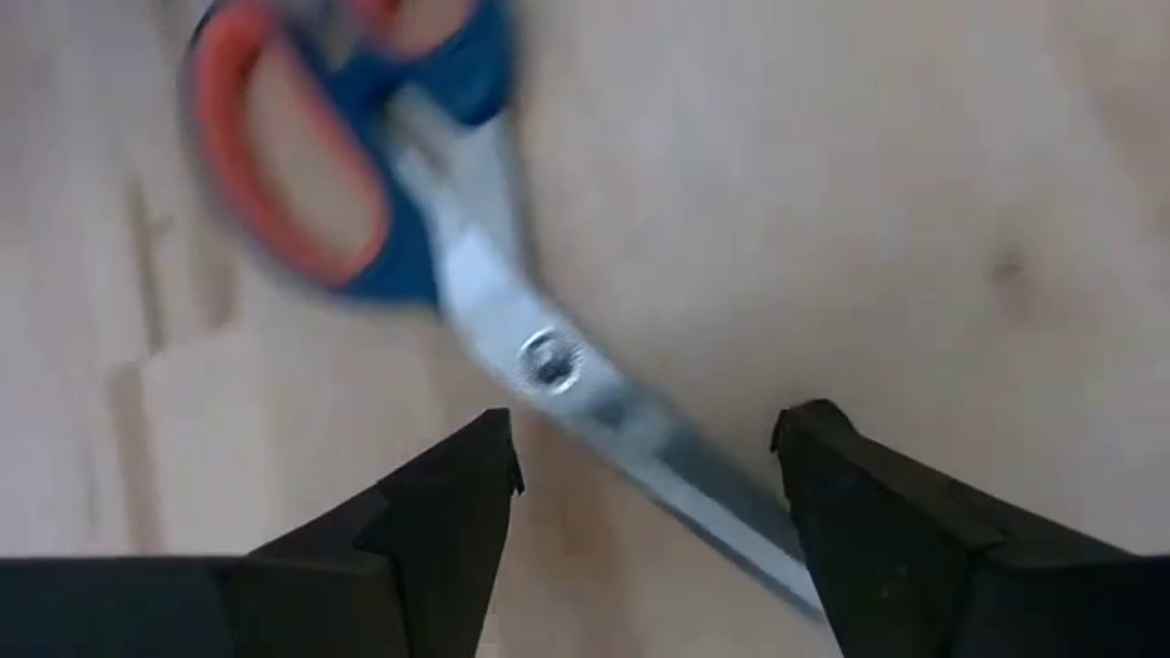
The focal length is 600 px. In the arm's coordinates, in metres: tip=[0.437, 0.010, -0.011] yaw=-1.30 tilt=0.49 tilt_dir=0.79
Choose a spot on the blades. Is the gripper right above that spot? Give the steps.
Blades: at (604, 430)
Going straight down, the gripper lands at: (653, 430)
Error right in the image ≈ -0.009 m
Error up in the image ≈ 0.000 m
Image right, in the arm's axes = (cos(yaw), sin(yaw)) = (cos(-1.30), sin(-1.30)) = (0.267, -0.964)
Image up, in the arm's axes = (-sin(yaw), cos(yaw)) = (0.964, 0.267)
Move = error right × image right + error up × image up = -0.009 × (0.267, -0.964) + 0.000 × (0.964, 0.267) = (-0.002, 0.009) m
Goal = tip + move = (0.437, 0.010) + (-0.002, 0.009) = (0.435, 0.019) m
Length of the move = √((-0.002)² + 0.009²) = 0.009 m
Lined up (within 0.02 m)? 0.009 < 0.02, so yes
